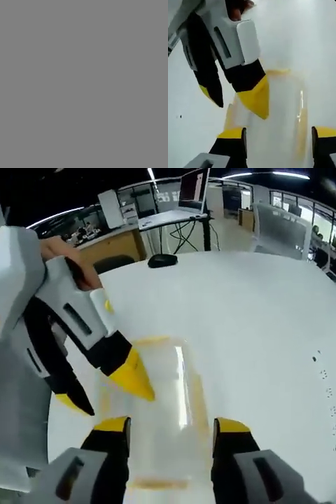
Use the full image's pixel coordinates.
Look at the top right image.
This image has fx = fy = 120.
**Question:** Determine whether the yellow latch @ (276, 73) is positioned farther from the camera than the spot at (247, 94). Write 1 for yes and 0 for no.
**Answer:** 1

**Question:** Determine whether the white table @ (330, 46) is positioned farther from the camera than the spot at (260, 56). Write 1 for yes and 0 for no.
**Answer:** 0

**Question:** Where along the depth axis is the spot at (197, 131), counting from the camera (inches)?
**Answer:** It's roughly 11 inches from the lens.

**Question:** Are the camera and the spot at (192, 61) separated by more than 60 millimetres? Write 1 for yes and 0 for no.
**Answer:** 1

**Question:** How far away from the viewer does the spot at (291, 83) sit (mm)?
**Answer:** The depth is 235 millimetres.

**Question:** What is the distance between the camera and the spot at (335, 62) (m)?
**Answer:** 0.20 metres, roughly.

